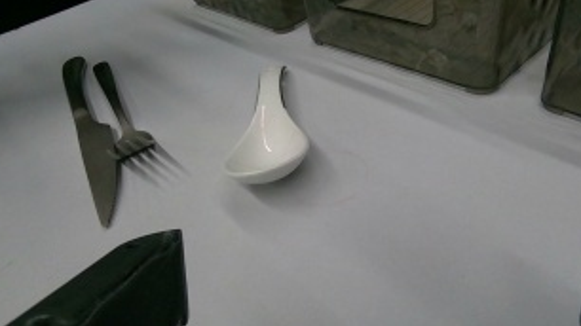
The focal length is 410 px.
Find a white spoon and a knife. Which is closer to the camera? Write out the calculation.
White spoon: pixel (270, 150), depth ~ 21.4 cm
Knife: pixel (93, 131), depth ~ 26.7 cm
Compare the depths: 21.4 < 26.7
Closer: white spoon
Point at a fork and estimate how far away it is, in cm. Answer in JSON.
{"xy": [135, 141], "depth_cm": 25.0}
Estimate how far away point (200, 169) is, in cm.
22.3
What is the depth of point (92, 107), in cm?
29.4
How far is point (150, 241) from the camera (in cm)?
7.9
